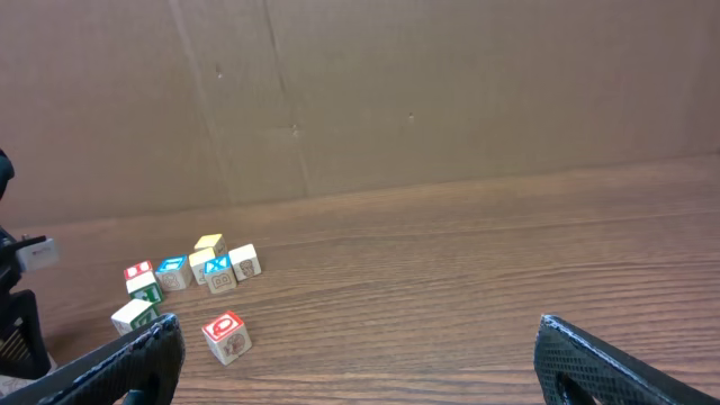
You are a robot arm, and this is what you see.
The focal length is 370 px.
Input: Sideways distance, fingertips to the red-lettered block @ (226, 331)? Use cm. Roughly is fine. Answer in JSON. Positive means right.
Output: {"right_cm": -12}
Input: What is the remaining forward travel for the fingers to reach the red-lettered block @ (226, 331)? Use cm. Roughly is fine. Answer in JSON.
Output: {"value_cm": 18}
